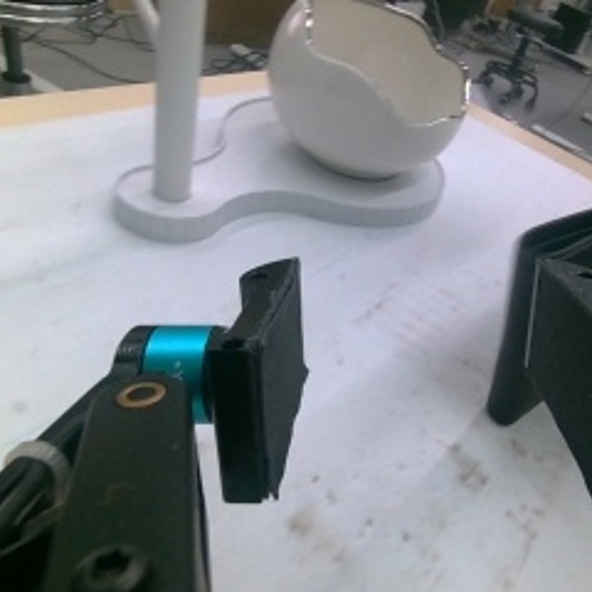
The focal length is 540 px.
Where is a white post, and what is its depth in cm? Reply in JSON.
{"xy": [176, 178], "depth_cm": 28.3}
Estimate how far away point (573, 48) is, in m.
3.763
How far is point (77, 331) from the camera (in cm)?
22.2
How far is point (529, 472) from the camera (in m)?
0.232
